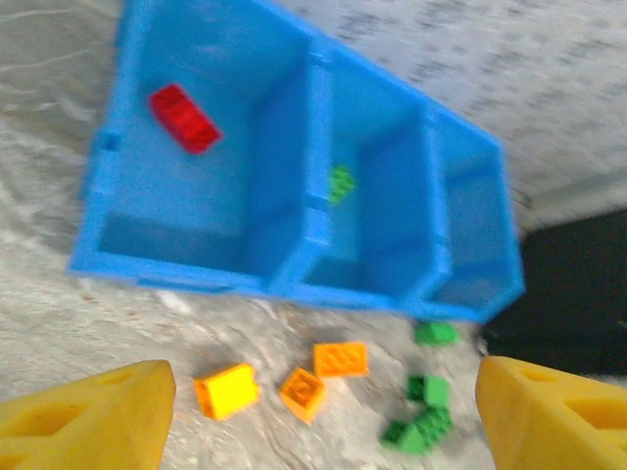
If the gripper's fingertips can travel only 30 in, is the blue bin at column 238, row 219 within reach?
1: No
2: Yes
2

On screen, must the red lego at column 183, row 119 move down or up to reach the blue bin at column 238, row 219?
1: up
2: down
2

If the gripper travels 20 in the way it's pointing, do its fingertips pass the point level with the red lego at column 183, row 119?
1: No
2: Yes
2

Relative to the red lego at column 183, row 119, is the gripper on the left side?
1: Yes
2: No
2

